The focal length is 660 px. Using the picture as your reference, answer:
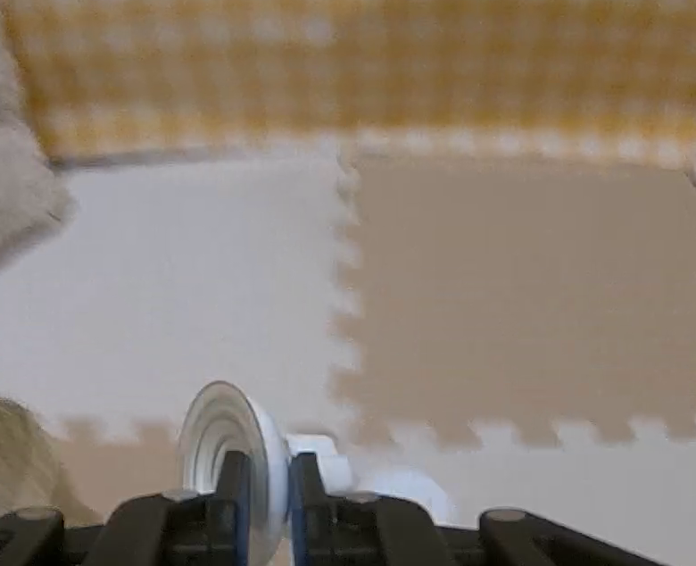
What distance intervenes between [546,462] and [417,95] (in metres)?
0.31

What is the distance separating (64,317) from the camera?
0.43 meters

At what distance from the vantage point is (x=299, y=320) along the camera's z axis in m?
0.42

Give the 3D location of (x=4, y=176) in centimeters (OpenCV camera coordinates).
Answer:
(-25.8, -8.3, 45.2)

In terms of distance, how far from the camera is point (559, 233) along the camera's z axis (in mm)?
483

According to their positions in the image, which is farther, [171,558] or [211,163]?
[211,163]

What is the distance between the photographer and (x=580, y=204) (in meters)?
0.51

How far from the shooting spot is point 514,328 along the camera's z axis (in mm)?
414

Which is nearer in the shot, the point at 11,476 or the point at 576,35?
the point at 11,476

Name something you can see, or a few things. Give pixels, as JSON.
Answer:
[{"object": "clear round plastic suction cup", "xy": [211, 437]}]

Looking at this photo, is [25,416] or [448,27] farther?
[448,27]

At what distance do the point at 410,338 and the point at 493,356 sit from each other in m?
0.05

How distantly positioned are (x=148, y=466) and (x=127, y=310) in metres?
0.13

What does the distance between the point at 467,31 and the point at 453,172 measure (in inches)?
4.71

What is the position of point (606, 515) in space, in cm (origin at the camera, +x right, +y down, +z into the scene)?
(13.7, 11.9, 31.4)

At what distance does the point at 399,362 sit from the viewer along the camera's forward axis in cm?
39.6

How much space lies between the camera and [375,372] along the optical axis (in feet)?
1.28

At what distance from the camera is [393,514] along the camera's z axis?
9.5cm
